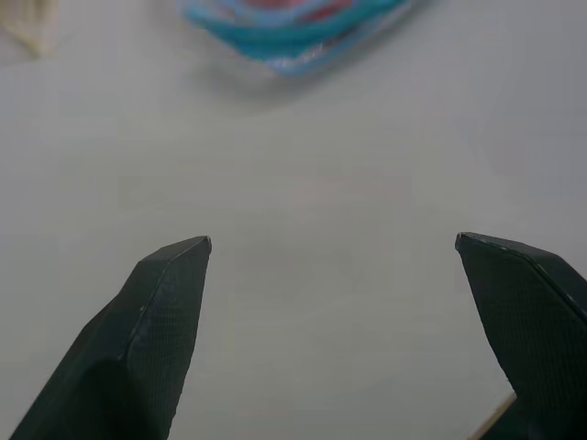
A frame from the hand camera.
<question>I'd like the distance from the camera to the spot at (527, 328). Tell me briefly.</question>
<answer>71 millimetres.</answer>
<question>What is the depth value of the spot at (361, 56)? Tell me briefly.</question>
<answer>Roughly 221 millimetres from the viewpoint.</answer>
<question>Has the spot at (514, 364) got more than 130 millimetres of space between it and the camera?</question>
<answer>no</answer>
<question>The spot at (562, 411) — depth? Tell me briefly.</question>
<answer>Roughly 62 millimetres.</answer>
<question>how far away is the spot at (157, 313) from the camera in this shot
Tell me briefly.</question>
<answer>It's 65 millimetres away.</answer>
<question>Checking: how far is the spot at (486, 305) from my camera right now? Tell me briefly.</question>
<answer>About 85 millimetres.</answer>
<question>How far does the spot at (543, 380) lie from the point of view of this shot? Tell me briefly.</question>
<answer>Approximately 66 millimetres.</answer>
